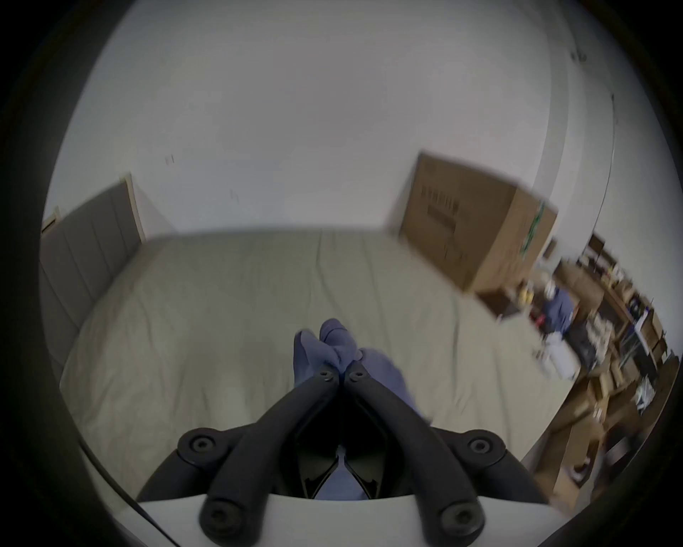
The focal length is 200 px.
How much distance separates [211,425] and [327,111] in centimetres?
108.9

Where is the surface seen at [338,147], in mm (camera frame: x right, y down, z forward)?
(-16, -575, 806)

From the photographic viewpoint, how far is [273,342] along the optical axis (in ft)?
1.444

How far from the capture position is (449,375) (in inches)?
16.51

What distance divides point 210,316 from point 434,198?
1015mm

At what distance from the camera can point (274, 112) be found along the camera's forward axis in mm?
636

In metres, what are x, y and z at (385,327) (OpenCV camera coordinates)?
(0.118, 0.144, 0.532)

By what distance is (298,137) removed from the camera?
0.733 meters

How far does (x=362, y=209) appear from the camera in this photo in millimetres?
1032

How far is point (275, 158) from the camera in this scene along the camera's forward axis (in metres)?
0.766

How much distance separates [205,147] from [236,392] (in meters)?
0.931

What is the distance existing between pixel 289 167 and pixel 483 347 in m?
1.027

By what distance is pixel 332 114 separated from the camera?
2.302ft

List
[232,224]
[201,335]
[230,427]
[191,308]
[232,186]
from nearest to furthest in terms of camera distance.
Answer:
[230,427] → [201,335] → [191,308] → [232,186] → [232,224]

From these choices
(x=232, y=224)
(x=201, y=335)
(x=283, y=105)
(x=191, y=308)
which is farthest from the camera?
(x=232, y=224)

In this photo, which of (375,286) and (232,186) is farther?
(232,186)

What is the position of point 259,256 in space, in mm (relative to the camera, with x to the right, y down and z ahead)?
(-310, -66, 717)

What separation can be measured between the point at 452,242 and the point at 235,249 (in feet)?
2.970

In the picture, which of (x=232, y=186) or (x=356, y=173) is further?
(x=356, y=173)

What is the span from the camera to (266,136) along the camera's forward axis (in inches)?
27.34

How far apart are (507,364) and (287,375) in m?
0.635

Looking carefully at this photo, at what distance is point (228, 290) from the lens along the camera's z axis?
55.1 centimetres

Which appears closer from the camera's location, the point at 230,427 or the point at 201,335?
the point at 230,427
